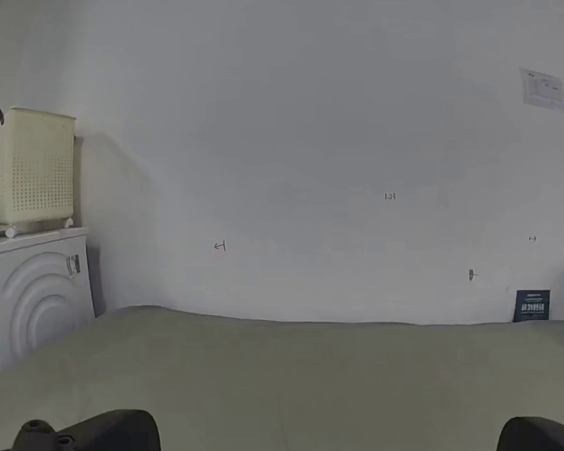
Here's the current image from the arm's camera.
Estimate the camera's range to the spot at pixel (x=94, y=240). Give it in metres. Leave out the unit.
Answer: 1.379
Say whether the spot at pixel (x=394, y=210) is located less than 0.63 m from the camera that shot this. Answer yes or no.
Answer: no
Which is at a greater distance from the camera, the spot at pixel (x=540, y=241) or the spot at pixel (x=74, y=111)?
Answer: spot at pixel (x=74, y=111)
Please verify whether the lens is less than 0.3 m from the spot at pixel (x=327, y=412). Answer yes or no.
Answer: no
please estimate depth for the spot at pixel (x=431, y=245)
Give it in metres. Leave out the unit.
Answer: 1.098
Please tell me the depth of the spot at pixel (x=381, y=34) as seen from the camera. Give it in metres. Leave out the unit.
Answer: 1.095
